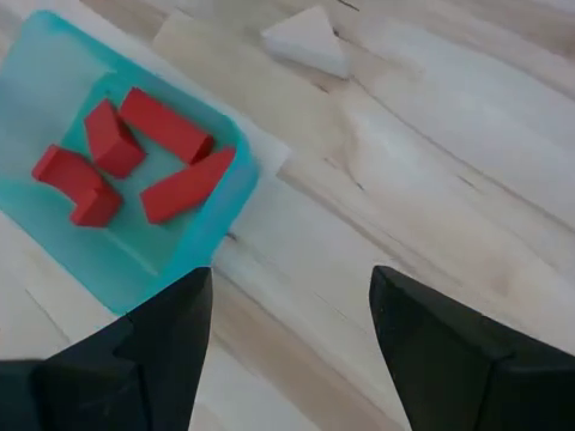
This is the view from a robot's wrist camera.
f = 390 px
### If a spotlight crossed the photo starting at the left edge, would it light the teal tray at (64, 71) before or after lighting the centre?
before

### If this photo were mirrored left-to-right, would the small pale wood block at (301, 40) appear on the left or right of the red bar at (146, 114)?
left

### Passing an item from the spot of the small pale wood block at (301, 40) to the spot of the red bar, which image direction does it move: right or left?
left

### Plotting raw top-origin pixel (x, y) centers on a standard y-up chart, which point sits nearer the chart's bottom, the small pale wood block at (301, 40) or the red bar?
the small pale wood block

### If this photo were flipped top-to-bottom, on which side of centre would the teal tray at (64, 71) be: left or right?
left

